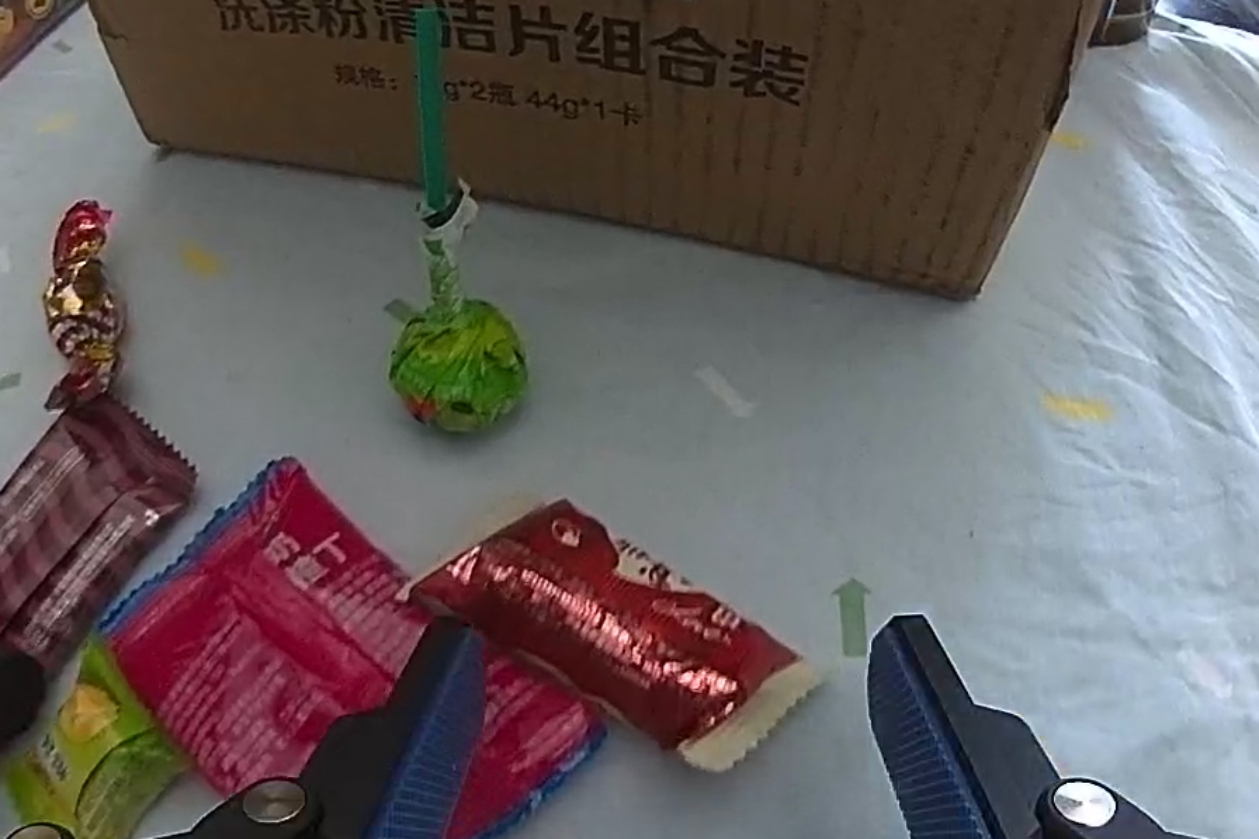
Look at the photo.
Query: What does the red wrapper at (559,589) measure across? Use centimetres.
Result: 2.3 cm
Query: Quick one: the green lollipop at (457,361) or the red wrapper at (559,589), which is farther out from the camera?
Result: the green lollipop
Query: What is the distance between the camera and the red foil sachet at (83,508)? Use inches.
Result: 5.7 in
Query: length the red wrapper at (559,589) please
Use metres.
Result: 0.053 m
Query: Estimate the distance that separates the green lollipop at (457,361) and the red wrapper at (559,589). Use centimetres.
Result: 4.8 cm
